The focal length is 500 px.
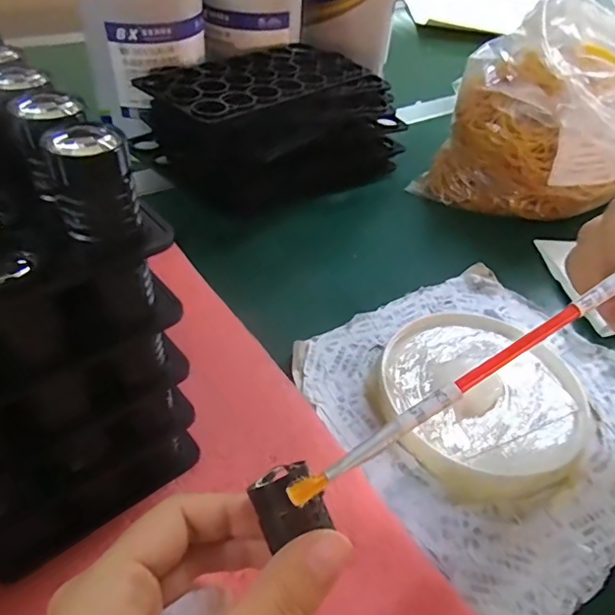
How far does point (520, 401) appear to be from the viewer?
296 mm

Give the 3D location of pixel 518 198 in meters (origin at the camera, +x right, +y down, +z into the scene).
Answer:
(0.185, -0.096, 0.438)

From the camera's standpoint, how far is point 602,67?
0.381 m

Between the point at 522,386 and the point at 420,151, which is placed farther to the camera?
the point at 420,151

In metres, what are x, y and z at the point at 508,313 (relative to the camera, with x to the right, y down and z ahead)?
(0.148, 0.004, 0.368)

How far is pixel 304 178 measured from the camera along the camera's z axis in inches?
16.83

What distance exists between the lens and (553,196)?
43.1cm

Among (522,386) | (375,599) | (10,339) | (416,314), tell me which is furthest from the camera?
(416,314)

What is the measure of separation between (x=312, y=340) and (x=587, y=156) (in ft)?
0.902

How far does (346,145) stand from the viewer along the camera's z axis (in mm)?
454

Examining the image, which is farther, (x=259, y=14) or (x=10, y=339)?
(x=259, y=14)

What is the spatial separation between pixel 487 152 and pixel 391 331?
19.7 cm

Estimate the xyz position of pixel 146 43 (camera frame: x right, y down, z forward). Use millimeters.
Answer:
(-137, -224, 424)

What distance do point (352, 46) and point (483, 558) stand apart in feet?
1.776

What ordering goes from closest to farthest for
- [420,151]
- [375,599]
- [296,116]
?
1. [375,599]
2. [296,116]
3. [420,151]

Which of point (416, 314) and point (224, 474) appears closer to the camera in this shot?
point (224, 474)

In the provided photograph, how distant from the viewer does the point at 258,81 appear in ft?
1.375

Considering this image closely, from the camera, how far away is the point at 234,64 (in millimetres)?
438

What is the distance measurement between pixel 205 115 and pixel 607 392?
1.095 feet

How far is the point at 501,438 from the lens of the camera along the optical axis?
27.6cm

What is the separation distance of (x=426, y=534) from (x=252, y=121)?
311 millimetres

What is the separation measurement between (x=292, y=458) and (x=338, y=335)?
0.334ft

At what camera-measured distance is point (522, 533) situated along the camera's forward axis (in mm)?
248
